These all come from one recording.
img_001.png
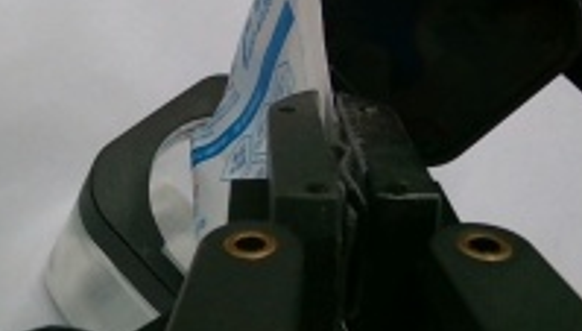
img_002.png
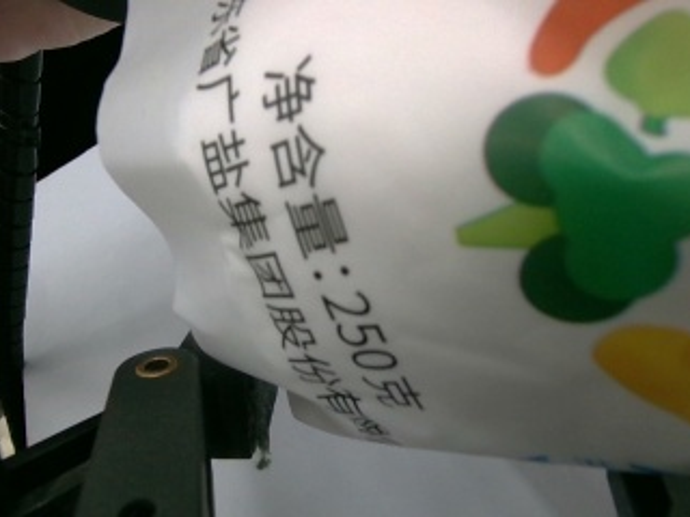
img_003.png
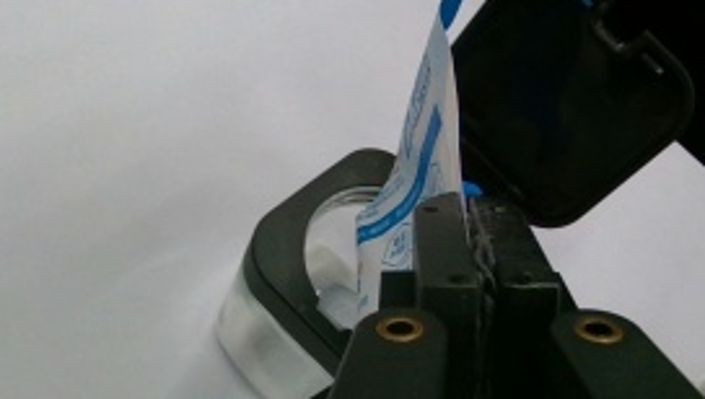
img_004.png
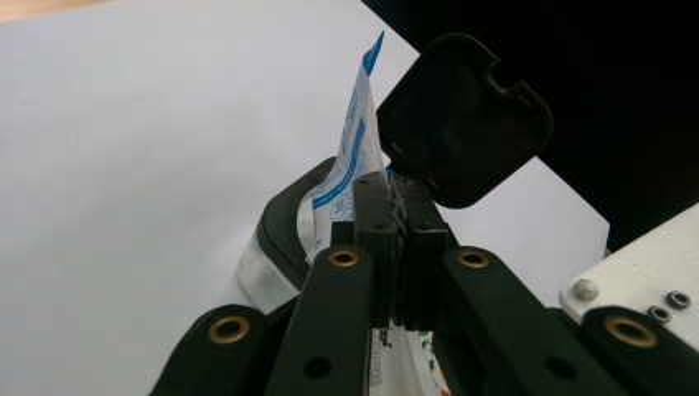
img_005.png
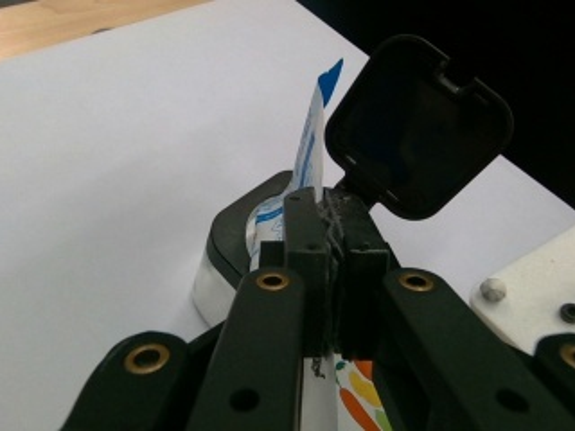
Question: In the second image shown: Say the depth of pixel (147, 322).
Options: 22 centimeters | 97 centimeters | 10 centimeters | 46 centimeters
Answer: 22 centimeters

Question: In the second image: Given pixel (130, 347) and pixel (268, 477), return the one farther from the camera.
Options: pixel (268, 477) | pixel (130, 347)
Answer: pixel (130, 347)

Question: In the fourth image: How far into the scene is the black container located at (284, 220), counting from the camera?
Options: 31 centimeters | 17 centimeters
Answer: 17 centimeters

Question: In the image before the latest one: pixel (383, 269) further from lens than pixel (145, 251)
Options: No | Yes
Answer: No

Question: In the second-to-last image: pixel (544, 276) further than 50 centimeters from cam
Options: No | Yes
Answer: No

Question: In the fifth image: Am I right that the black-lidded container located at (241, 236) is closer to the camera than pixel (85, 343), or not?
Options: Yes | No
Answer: Yes

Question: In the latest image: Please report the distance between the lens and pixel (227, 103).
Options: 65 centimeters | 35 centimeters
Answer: 35 centimeters

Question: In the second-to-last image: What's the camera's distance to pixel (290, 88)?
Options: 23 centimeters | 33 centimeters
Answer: 33 centimeters

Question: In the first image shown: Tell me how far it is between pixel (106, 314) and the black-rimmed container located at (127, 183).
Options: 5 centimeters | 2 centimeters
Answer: 5 centimeters

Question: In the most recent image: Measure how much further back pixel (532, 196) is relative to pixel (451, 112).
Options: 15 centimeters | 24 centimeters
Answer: 24 centimeters

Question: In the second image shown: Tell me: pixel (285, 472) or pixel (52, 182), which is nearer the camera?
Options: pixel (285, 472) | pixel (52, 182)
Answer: pixel (285, 472)

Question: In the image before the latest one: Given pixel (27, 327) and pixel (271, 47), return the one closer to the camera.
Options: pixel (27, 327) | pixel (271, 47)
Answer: pixel (27, 327)

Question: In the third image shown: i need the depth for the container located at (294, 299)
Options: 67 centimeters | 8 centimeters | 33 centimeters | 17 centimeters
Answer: 17 centimeters

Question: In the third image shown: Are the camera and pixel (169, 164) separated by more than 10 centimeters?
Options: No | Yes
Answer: Yes

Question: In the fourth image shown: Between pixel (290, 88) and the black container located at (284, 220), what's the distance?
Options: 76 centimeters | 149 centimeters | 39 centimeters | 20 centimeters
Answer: 20 centimeters

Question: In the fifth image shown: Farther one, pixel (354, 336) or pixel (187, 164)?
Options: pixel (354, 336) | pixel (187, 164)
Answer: pixel (187, 164)

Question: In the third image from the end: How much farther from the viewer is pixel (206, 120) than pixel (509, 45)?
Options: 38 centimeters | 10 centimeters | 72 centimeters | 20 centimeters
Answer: 10 centimeters

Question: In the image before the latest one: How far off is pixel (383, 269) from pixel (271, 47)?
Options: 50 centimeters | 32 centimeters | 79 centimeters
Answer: 32 centimeters

